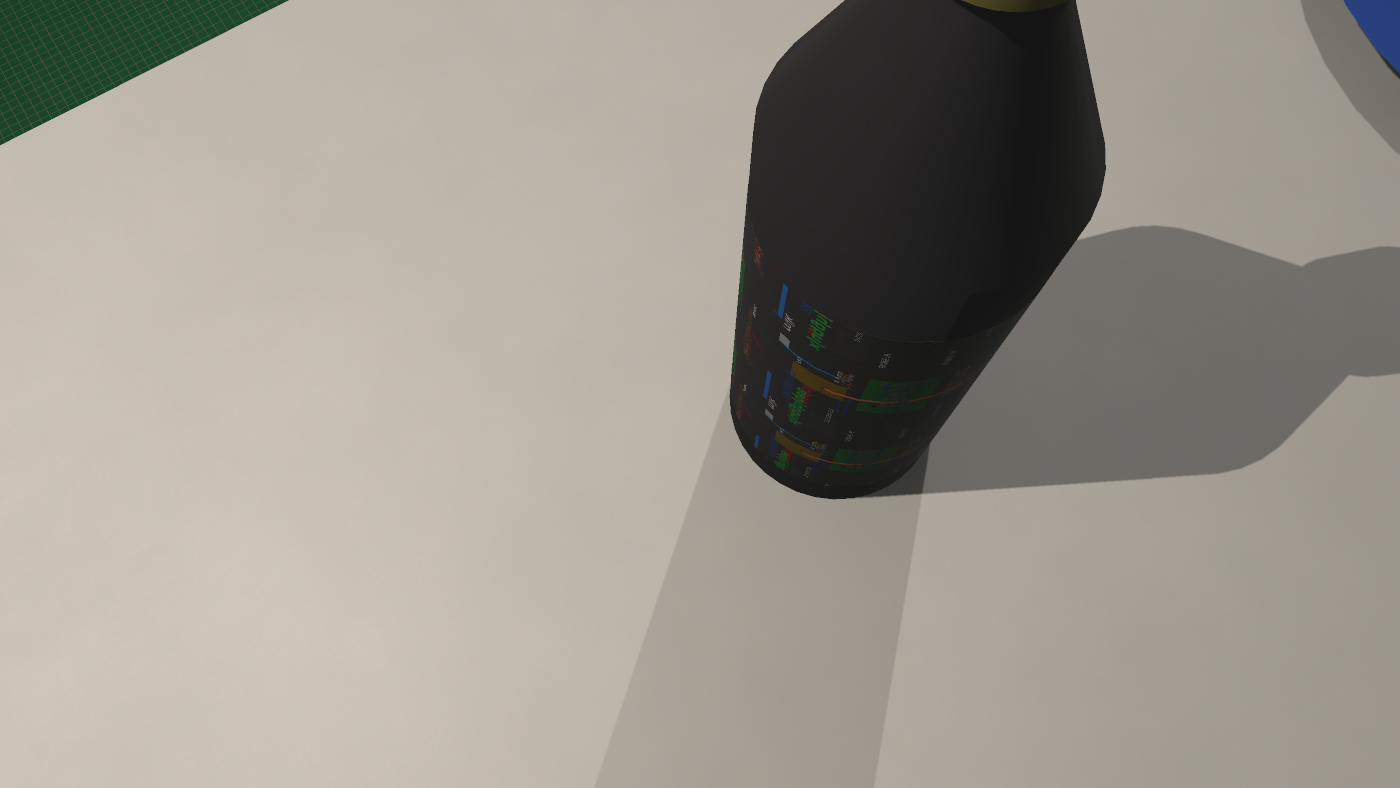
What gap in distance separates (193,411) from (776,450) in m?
0.20

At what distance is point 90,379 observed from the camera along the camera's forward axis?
13.04 inches

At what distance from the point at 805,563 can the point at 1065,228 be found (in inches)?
6.24

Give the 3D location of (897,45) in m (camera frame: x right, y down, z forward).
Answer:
(0.031, -0.055, 0.155)

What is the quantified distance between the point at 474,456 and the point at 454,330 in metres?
0.05

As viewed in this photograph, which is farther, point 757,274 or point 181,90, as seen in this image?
point 181,90

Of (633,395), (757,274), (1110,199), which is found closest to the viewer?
(757,274)

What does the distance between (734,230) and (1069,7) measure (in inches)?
8.10

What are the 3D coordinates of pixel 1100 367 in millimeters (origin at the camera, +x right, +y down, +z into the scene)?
(137, -9, 334)

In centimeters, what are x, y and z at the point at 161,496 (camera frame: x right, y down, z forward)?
(-17.5, 3.3, 31.7)

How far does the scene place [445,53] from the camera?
38.0cm

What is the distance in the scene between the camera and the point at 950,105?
0.16 meters

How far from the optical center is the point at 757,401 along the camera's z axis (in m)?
0.28

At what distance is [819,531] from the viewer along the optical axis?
12.33 inches

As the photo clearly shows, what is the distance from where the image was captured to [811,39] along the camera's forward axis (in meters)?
0.18

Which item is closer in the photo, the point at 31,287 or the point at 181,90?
the point at 31,287

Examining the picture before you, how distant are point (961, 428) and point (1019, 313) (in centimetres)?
12.5

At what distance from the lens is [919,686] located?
29.6 cm

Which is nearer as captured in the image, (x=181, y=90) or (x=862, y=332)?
(x=862, y=332)

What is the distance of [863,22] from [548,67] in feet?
0.79

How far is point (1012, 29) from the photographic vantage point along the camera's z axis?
0.477ft

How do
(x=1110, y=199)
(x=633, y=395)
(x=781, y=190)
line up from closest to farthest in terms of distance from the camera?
1. (x=781, y=190)
2. (x=633, y=395)
3. (x=1110, y=199)

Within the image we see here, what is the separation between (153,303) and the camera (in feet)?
1.12
